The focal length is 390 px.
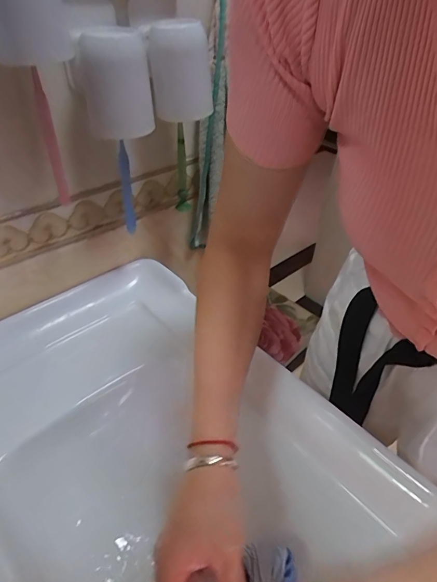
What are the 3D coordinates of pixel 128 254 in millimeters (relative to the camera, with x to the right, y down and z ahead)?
(-146, -59, 630)

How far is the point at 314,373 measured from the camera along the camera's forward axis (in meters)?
0.673

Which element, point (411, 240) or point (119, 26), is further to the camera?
point (119, 26)

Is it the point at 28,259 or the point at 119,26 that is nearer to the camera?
the point at 119,26

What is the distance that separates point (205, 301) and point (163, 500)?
0.876 ft

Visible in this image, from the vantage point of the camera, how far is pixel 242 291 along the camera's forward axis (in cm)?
38.3

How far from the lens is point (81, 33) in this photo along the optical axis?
1.331 ft

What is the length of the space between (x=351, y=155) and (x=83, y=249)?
1.348 ft

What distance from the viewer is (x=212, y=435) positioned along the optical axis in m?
0.356

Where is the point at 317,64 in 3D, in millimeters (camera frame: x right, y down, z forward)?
(61, -140, 240)

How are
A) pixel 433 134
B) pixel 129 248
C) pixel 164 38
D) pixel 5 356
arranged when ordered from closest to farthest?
pixel 433 134 → pixel 164 38 → pixel 5 356 → pixel 129 248

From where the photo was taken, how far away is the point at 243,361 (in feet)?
1.246

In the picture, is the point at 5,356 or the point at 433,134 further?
the point at 5,356

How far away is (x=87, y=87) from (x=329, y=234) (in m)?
0.911

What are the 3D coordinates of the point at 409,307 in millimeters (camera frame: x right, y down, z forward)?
(178, 15, 360)

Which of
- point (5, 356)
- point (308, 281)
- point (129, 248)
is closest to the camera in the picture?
point (5, 356)

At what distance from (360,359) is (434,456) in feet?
0.442

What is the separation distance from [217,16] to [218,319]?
1.369 feet

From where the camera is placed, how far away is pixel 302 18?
0.227 m

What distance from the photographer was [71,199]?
1.687 ft

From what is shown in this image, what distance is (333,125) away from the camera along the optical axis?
0.270 metres

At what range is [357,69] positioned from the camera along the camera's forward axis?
0.740 feet
